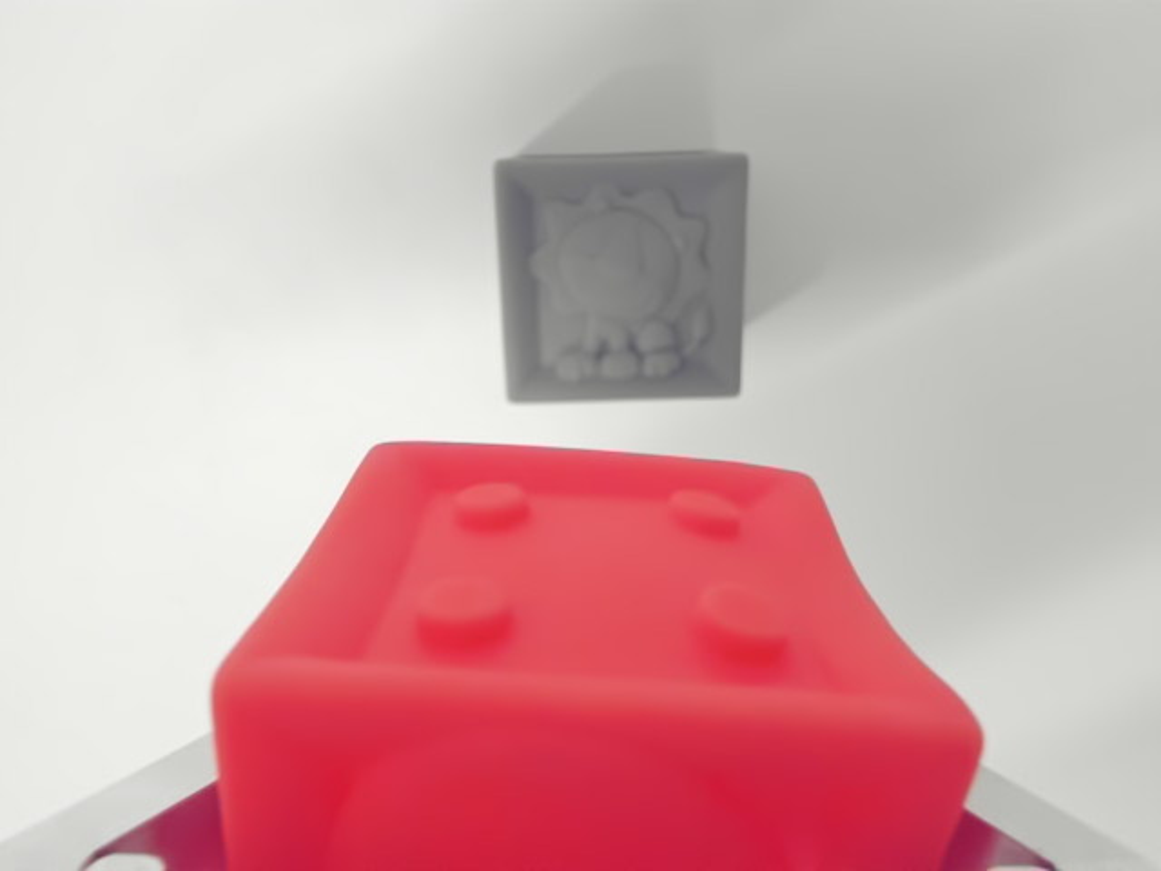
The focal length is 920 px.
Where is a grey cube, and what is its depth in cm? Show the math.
Pixel: (623, 245)
Edge pixels: (620, 154), (627, 397)
Size in pixels = √((627 − 620)² + (397 − 154)²) = 243 px
Physical size ≈ 5.3 cm
Distance = focal length × physical size ÷ size in pixels = 920 × 5.3 ÷ 243 = 20.1 cm
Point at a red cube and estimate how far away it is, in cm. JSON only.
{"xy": [534, 657], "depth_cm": 7.0}
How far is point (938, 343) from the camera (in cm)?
25.9
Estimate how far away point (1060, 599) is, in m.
0.283
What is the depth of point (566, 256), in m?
0.202
